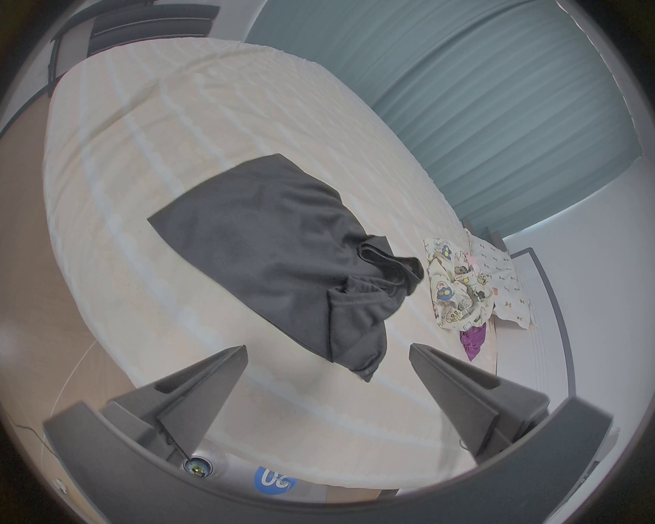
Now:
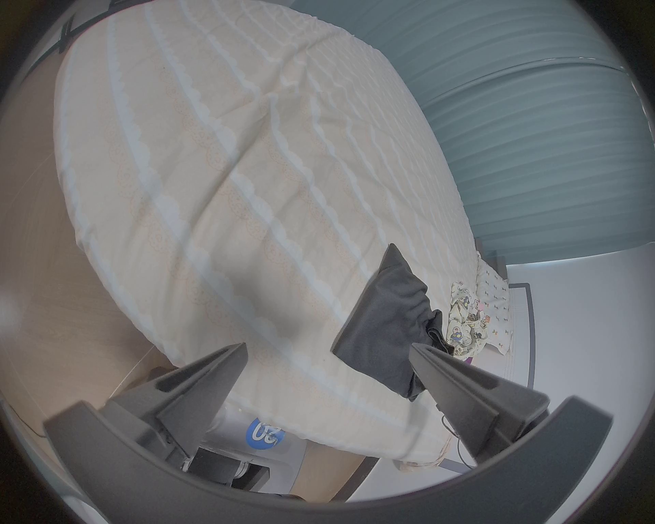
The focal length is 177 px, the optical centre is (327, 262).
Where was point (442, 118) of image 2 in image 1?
[393, 109]
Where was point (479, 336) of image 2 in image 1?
[481, 295]
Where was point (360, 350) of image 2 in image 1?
[190, 229]
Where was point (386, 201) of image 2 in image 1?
[277, 129]
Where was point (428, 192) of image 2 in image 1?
[362, 146]
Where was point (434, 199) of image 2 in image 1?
[373, 153]
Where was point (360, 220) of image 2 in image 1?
[231, 134]
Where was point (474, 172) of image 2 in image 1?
[439, 151]
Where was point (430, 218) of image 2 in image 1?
[364, 163]
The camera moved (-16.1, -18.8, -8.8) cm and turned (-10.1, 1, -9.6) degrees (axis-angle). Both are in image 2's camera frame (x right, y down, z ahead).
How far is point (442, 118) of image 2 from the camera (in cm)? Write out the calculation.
Match in image 1: (393, 109)
Lens distortion: too large to triangulate
Depth ≈ 96.0 cm
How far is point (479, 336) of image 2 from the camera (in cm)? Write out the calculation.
Match in image 1: (481, 295)
Lens distortion: too large to triangulate
Depth ≈ 51.1 cm
